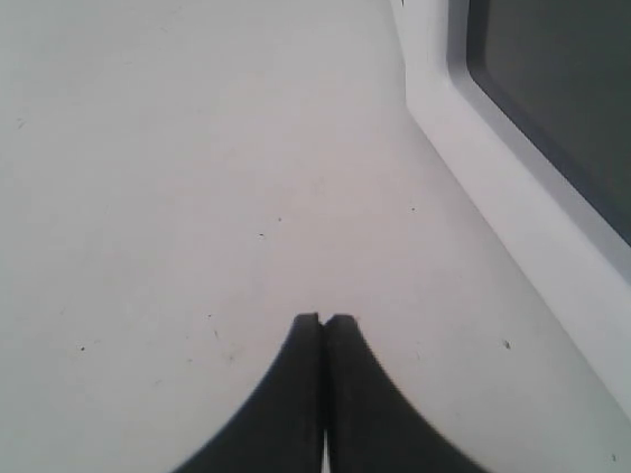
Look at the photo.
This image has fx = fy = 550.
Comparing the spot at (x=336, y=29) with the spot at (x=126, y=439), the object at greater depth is the spot at (x=336, y=29).
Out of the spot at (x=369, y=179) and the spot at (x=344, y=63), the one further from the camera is the spot at (x=344, y=63).
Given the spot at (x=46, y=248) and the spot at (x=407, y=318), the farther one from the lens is the spot at (x=46, y=248).
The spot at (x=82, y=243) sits 306 mm from the camera.
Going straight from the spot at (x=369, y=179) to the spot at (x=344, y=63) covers 148 mm.
